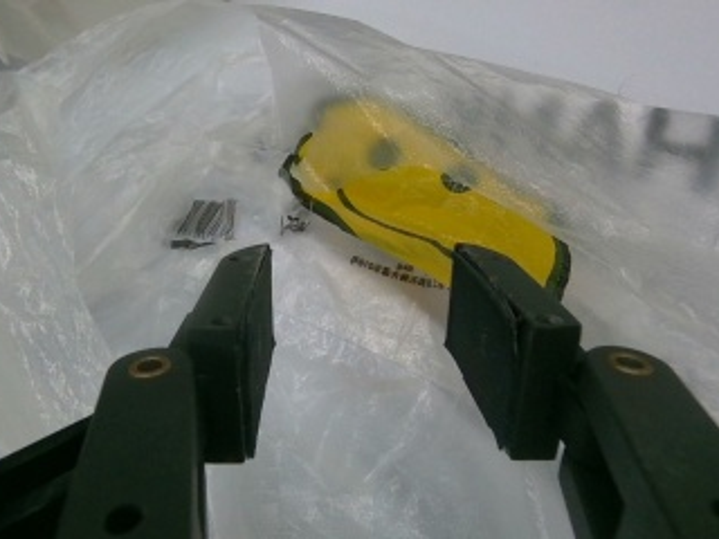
Q1. Along the viewing direction, how far away is the point at (517, 400)? Answer in meters. A rough figure will do.
A1. 0.08 m

Q2. How far is the point at (212, 371) located from the point at (55, 66)? Answer in meters. A rough figure will do.
A2. 0.22 m

Q3. When you look at this photo, can you tell me which of the two, the point at (212, 371) or the point at (358, 281), is positioned farther away from the camera that took it?
A3. the point at (358, 281)

Q4. how far is it the point at (517, 400) to the point at (679, 147)
Answer in meters. A rough figure will do.
A4. 0.14 m

Q5. I need to know which is nearer the camera, the point at (55, 66) or the point at (679, 147).
A5. the point at (679, 147)

